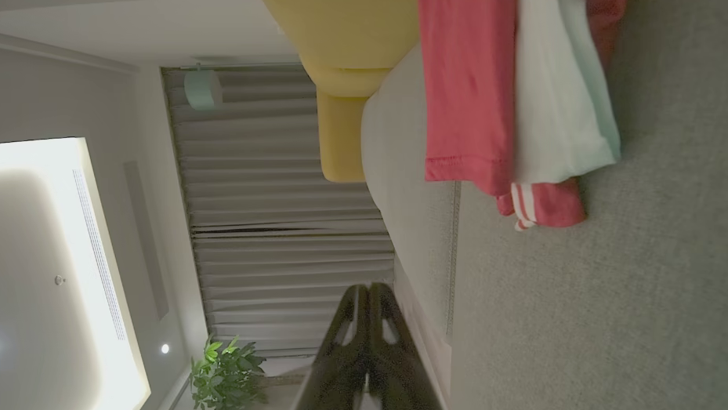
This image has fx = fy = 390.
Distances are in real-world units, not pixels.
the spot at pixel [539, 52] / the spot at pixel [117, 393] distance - 11.4 ft.
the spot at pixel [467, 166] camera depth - 0.8 ft.
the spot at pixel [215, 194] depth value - 12.4 ft.
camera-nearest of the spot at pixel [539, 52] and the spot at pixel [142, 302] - The spot at pixel [539, 52].
